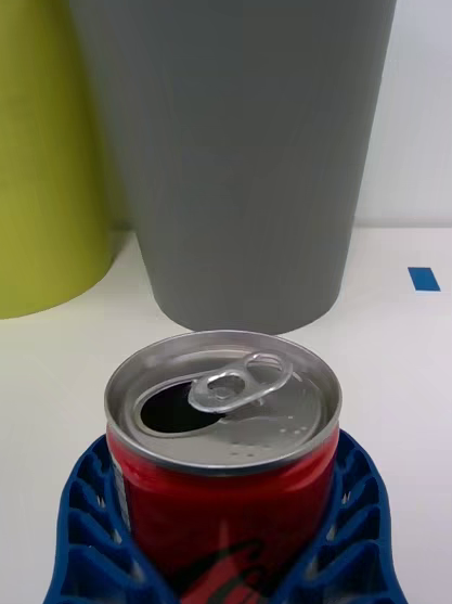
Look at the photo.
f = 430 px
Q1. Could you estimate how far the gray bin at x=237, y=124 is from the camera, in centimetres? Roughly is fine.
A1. 21 centimetres.

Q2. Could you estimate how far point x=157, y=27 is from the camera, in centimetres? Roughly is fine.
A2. 19 centimetres.

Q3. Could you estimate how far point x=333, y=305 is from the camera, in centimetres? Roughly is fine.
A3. 33 centimetres.

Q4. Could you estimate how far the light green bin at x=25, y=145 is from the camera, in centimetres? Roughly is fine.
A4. 28 centimetres.

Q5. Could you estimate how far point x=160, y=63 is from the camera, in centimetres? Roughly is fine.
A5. 20 centimetres.

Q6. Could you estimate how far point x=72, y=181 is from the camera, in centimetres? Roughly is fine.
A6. 33 centimetres.

